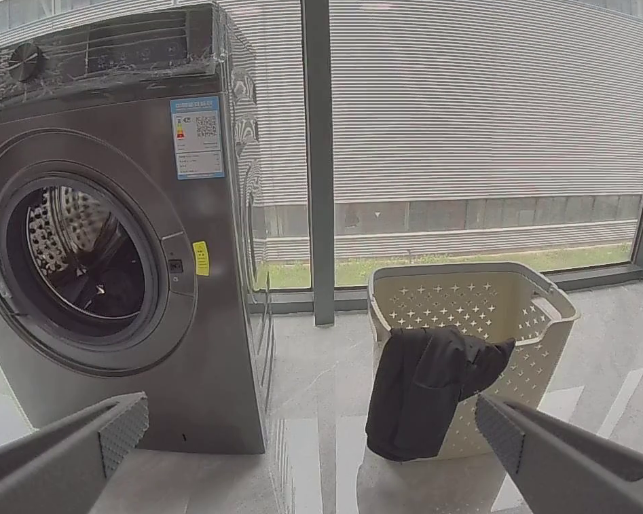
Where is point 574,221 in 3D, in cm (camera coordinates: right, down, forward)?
(102.2, -12.1, 124.9)

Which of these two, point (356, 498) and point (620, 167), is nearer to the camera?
point (356, 498)

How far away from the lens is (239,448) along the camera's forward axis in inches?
27.29

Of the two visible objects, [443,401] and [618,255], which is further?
[618,255]

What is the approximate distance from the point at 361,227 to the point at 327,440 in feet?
2.221

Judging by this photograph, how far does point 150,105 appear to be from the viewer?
415mm

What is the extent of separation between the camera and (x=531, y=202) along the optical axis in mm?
1196

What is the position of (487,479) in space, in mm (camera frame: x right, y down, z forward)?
(341, 463, 634)

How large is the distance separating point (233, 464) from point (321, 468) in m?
0.185

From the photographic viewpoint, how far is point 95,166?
45.1 centimetres

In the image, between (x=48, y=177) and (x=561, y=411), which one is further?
(x=561, y=411)

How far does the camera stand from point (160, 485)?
62.7cm

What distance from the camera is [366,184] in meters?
1.118

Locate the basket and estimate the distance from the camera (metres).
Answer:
(479, 302), 0.801 metres

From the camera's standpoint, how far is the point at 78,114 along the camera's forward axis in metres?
0.409

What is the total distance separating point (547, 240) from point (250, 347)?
4.055 feet

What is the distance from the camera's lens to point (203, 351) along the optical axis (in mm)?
581

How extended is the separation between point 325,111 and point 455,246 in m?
0.682
